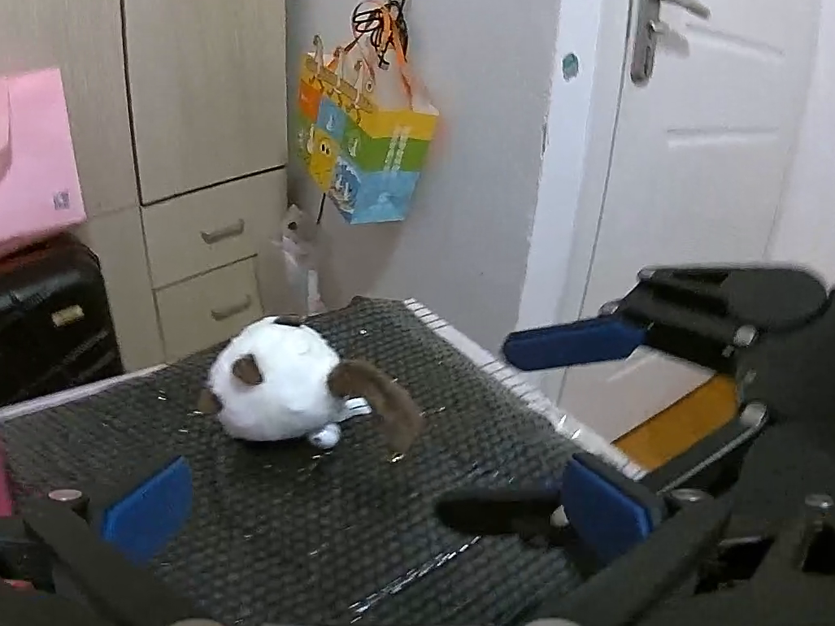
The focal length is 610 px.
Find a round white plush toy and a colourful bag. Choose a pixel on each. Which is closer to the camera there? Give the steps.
Round white plush toy: pixel (274, 389), depth ~ 32.3 cm
Colourful bag: pixel (371, 141), depth ~ 85.7 cm
Compare the depths: 32.3 < 85.7
Closer to the camera: round white plush toy
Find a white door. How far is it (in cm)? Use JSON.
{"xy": [705, 60], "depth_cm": 85.2}
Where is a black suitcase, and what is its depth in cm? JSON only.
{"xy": [38, 320], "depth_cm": 80.5}
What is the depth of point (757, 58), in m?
0.944
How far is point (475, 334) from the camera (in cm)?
97.7
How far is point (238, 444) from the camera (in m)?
0.362
